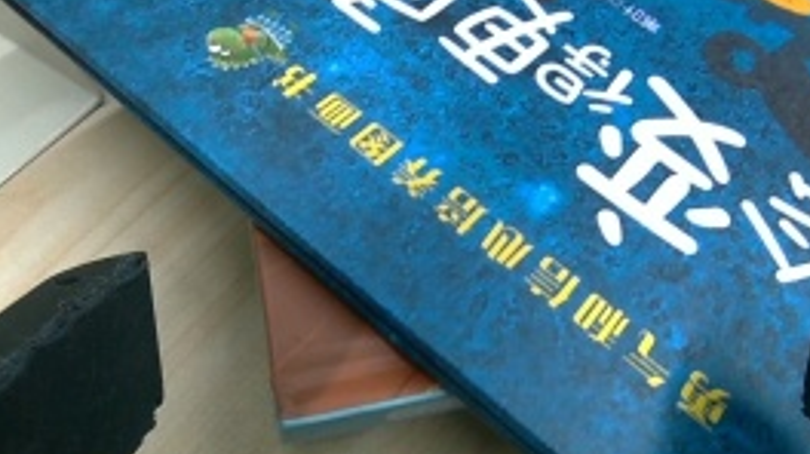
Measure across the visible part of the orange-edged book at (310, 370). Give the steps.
Actual size ~ 1.8 cm
Opposite edges: (277, 409), (357, 316)
Apparent size = sqrt((357 - 277)**2 + (409 - 316)**2) = 123 px
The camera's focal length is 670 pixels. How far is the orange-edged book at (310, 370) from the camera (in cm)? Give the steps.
Depth = focal length * actual size / apparent size = 670 * 1.8 / 123 = 9.8 cm
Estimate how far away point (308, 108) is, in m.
0.108
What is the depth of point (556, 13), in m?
0.137
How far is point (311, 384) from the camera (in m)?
0.099
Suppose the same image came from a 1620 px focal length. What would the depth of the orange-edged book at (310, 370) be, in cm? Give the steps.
Depth = focal length * actual size / apparent size = 1620 * 1.8 / 123 = 23.7 cm
